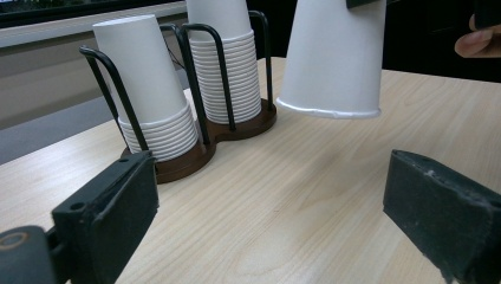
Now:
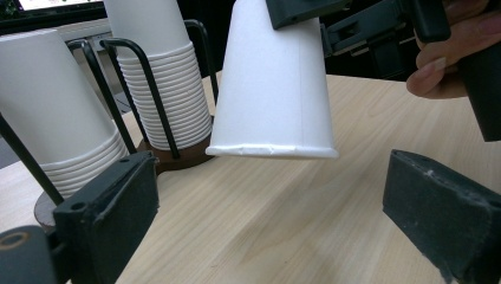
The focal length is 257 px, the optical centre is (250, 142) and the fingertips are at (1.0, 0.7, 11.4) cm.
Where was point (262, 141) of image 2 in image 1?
[328, 106]
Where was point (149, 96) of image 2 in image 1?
[216, 75]
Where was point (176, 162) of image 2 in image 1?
[233, 134]
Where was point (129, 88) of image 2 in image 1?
[196, 67]
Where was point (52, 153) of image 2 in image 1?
[146, 114]
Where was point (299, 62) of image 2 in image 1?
[365, 36]
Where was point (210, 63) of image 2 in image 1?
[268, 48]
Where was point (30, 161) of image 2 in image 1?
[134, 118]
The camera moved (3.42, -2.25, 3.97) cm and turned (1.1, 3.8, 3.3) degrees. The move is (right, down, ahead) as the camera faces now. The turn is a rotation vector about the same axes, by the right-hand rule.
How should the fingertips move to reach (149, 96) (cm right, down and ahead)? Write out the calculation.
Same point in image 1: (216, 75)
Lens distortion: small
With the camera's turn undone = (216, 75) rotated by (-1.1, -3.8, -3.3) degrees = (195, 82)
Disparity in x = 195 - 149 = 46 px
Pixels from centre = 195 - 250 = -55 px
Depth = (focal length × move right - pixels from centre × move ahead) / disparity = (257 × 3.42 - (-55) × 3.97) / 46 = (878.94 - (-218.35)) / 46 = 1097.29 / 46 = 23.9 cm
Right of the camera = (x - centre x) × depth / focal length = (149 - 250) × 23.9 / 257 = -9.4 cm
Down from the camera = (y - centre y) × depth / focal length = (96 - 142) × 23.9 / 257 = -4.3 cm
From the fingertips = (right, down, depth) - fingertips = (-9.4, -4.3, 23.9) - (1.0, 0.7, 11.4) = (-10.4, -5.0, 12.5) cm
Between the fingers? no
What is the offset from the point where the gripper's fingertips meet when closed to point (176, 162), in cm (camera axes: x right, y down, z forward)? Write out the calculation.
Same point in image 1: (233, 134)
Lens distortion: small
With the camera's turn undone = (233, 134) rotated by (-1.1, -3.8, -3.3) degrees = (216, 140)
Disparity in x = 216 - 176 = 40 px
Pixels from centre = 216 - 250 = -34 px
Depth = (focal length × move right - pixels from centre × move ahead) / disparity = (257 × 3.42 - (-34) × 3.97) / 40 = (878.94 - (-134.98)) / 40 = 1013.92 / 40 = 25.3 cm
Right of the camera = (x - centre x) × depth / focal length = (176 - 250) × 25.3 / 257 = -7.3 cm
Down from the camera = (y - centre y) × depth / focal length = (162 - 142) × 25.3 / 257 = 2.0 cm
From the fingertips = (right, down, depth) - fingertips = (-7.3, 2.0, 25.3) - (1.0, 0.7, 11.4) = (-8.3, 1.3, 13.9) cm
Between the fingers? no
